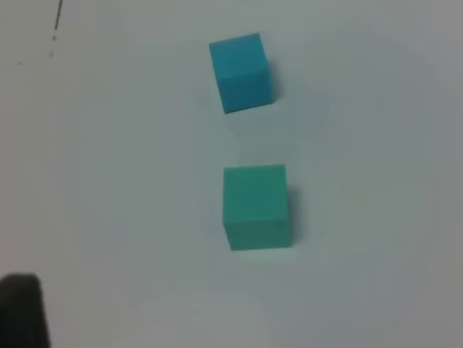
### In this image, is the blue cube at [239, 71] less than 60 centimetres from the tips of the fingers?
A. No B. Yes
B

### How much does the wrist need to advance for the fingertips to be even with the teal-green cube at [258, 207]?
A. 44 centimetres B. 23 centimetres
B

